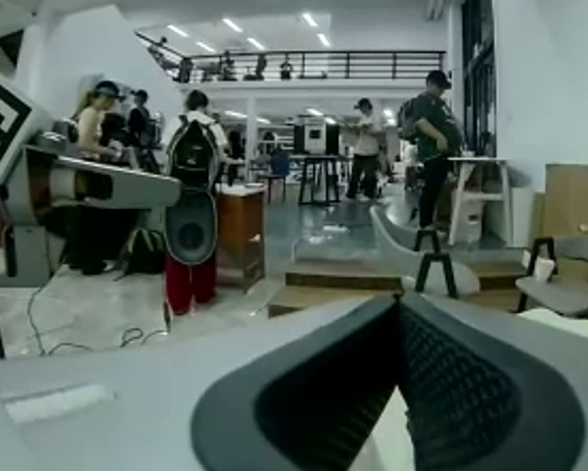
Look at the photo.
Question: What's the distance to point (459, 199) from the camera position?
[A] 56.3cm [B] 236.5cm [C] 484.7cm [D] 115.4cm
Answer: B

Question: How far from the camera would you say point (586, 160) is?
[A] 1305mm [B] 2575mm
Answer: A

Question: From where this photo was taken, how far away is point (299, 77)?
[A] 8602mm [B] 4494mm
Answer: B

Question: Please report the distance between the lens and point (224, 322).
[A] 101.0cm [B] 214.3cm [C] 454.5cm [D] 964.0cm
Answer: B

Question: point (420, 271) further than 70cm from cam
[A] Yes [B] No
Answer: A

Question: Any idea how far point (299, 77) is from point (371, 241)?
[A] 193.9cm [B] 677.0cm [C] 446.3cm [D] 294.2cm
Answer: D

